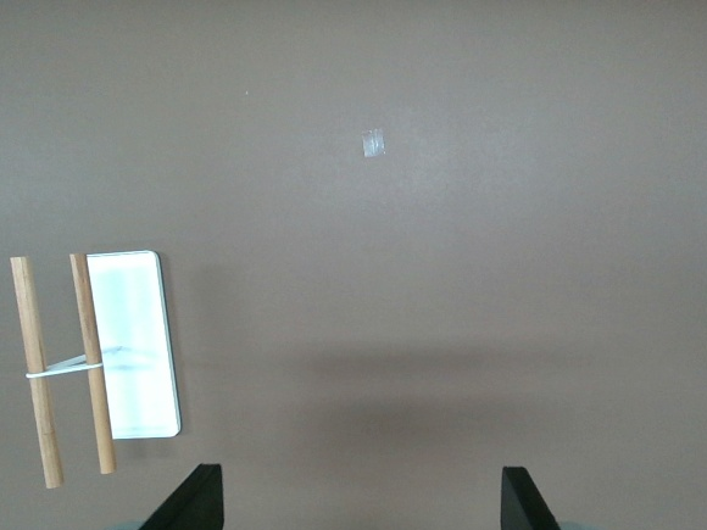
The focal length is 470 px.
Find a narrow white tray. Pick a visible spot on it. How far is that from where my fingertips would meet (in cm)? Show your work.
Where the fingertips would meet: at (364, 476), depth ≈ 16.4 cm
Narrow white tray: at (128, 295), depth ≈ 59.4 cm
Forward = object depth - fingertip depth = 59.4 - 16.4 = 43.0 cm
Right of the fingertips ≈ -32.5 cm
Down from the fingertips ≈ -6.5 cm
Distance = √(forward² + right² + down²) = √(43.0² + (-32.5)² + (-6.5)²) = 54.3 cm
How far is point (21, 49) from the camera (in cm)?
57.0
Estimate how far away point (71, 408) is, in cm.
62.3
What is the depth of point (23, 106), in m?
0.579
